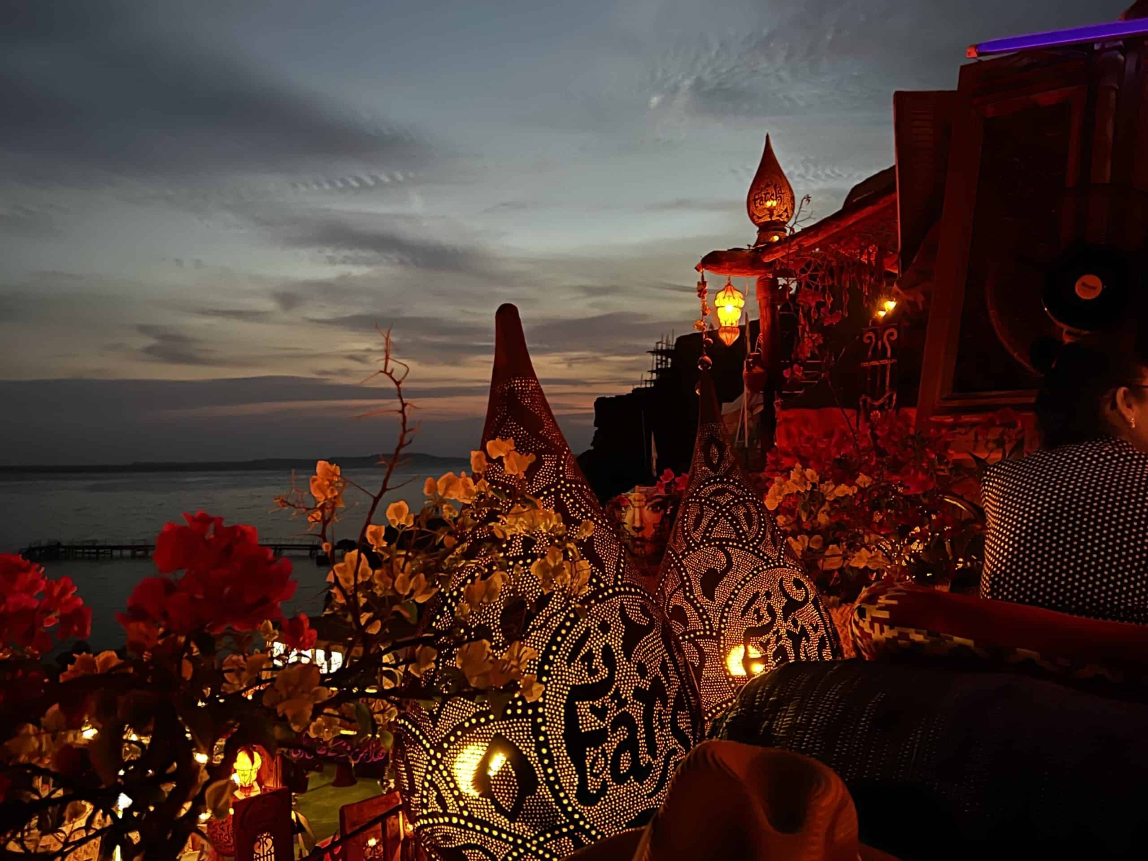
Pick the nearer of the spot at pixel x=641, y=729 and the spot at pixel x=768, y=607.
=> The spot at pixel x=641, y=729
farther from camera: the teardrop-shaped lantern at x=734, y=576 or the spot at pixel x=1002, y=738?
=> The teardrop-shaped lantern at x=734, y=576
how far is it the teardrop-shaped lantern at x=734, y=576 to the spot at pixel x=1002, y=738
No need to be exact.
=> 1.1 m
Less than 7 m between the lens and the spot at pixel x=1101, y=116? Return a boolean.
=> True
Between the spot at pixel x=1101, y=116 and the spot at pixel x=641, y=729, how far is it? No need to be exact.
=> 2.4 m
